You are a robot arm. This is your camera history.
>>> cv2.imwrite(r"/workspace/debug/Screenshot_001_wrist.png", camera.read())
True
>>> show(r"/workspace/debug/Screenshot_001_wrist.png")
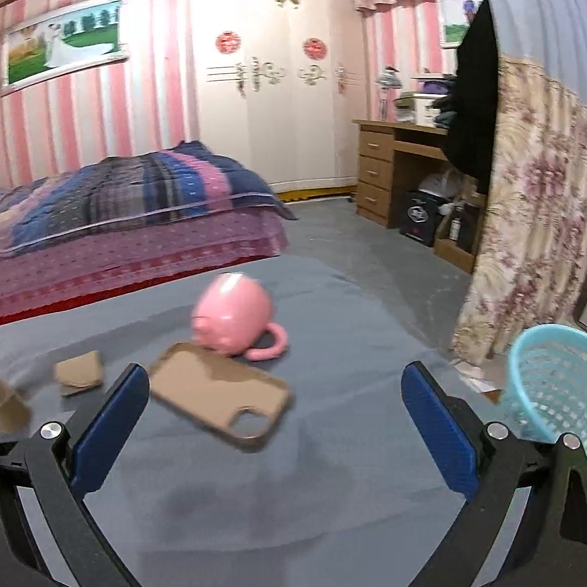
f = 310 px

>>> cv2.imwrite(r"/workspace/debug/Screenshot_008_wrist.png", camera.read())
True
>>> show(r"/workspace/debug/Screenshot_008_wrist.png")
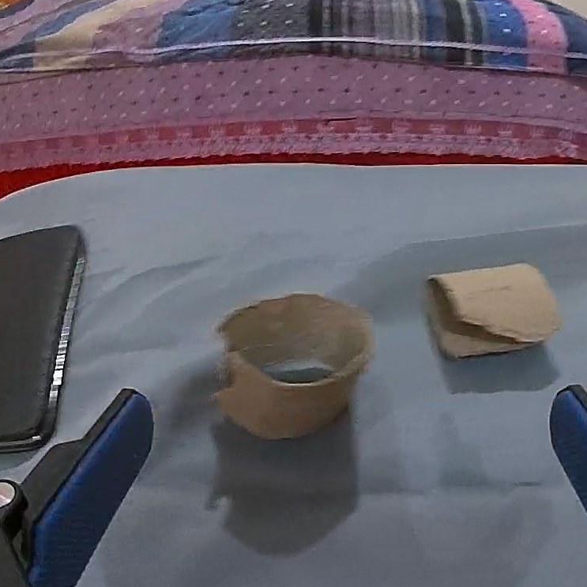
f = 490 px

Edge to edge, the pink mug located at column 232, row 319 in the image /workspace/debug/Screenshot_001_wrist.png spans 10.5 cm.
